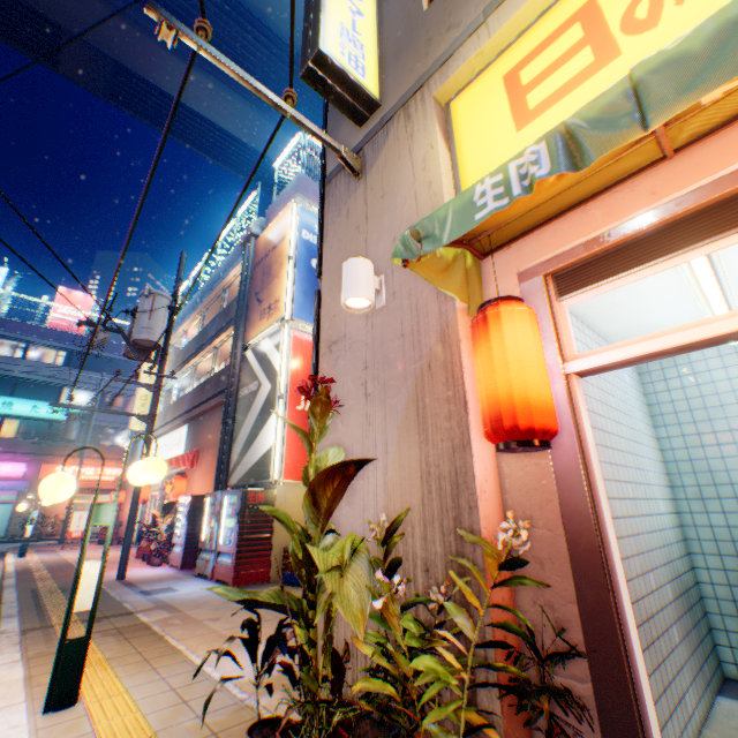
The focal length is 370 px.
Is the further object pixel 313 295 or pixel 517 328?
pixel 313 295

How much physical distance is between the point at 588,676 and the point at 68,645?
4196 mm

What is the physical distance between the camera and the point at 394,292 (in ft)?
11.1

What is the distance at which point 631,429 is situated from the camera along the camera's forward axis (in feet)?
12.4

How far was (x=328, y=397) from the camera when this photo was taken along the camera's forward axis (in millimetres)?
2879

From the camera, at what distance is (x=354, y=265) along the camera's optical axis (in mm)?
3258

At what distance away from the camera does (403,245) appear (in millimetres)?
2285

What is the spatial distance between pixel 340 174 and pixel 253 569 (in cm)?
829

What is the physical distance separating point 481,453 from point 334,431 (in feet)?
5.08

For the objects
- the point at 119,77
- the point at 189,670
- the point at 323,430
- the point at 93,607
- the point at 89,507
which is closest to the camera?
the point at 323,430

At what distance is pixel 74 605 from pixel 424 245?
4.42m

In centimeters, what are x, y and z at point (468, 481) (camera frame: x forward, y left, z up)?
(240, -65, -73)

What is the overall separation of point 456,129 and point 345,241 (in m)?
1.56

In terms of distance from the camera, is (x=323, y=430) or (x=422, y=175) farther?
(x=422, y=175)

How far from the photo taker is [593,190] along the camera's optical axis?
2449 millimetres

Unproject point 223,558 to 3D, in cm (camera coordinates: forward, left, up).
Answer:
(874, 346, -449)

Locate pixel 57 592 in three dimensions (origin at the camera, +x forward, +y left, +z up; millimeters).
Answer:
(7895, 6673, -4774)

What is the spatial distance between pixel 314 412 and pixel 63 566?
13.9 metres

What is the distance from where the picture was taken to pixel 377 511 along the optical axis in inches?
116

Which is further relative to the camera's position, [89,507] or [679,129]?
[89,507]

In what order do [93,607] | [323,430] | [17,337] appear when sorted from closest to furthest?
[323,430], [93,607], [17,337]

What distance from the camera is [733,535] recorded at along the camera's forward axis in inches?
148

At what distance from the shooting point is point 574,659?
200cm
